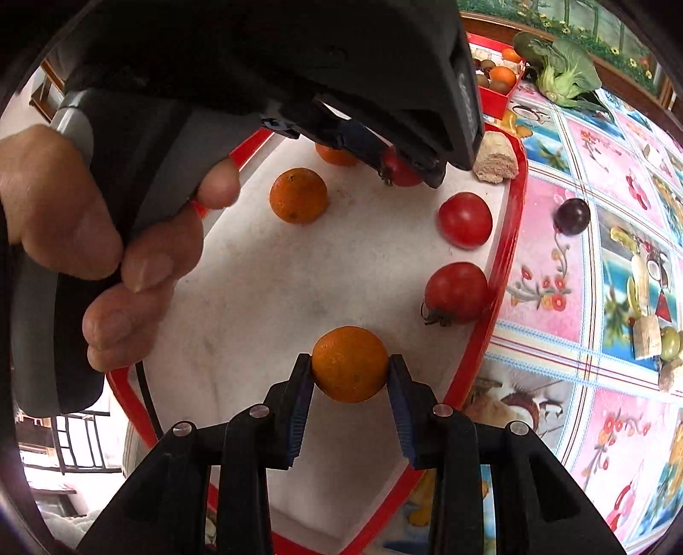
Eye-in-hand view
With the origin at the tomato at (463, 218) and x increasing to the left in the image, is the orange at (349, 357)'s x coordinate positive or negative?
Positive.

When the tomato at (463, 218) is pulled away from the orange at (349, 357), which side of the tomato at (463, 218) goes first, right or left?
Right.

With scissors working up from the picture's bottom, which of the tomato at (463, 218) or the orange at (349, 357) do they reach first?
The orange.

